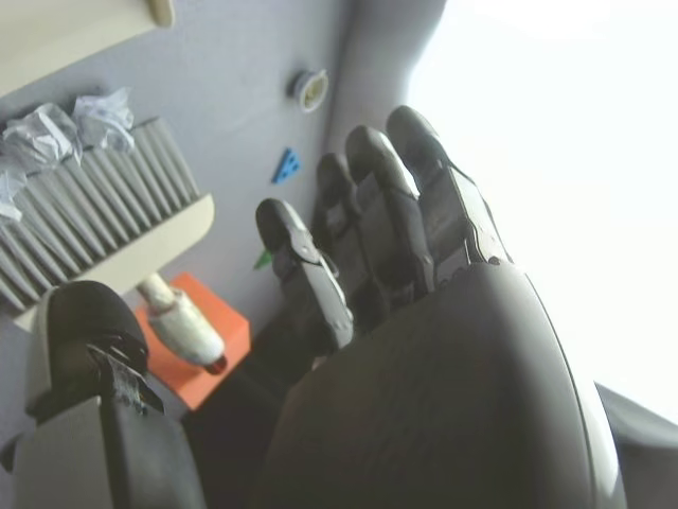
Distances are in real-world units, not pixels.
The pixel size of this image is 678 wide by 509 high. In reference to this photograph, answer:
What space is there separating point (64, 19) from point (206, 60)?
0.092m

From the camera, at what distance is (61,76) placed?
0.180 metres

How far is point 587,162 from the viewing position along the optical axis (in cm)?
39.8

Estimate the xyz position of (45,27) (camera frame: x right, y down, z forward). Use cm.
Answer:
(-15.3, -11.6, 16.1)

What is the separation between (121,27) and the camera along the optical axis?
18.9 cm

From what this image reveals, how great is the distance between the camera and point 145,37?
20.3cm

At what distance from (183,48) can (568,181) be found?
425 mm

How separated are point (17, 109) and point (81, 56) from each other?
43 mm

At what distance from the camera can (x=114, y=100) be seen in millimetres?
204

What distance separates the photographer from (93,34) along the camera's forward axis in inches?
7.10

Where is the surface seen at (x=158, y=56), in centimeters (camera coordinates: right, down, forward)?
(-12.7, -13.2, 21.5)

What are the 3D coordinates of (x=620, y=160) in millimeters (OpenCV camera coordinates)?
(291, -115, 380)

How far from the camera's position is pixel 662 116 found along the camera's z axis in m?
0.333

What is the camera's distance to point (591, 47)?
328 mm

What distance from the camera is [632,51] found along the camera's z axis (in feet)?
1.028
